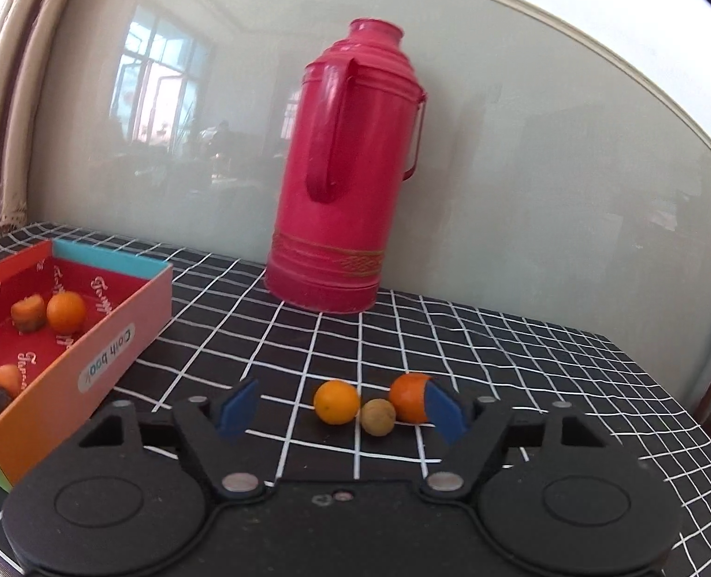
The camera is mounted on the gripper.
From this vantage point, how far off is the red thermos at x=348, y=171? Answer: The depth is 34.3 cm.
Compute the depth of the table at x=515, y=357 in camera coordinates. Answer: Somewhere near 38.9 cm.
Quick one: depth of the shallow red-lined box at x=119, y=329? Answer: 19.5 cm, roughly.
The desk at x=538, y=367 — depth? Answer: The desk at x=538, y=367 sits about 38.0 cm away.
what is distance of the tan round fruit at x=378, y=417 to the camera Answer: 21.8 cm or so.
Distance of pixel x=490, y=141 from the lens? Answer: Maybe 46.8 cm.
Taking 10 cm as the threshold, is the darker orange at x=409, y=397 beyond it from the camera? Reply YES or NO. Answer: YES
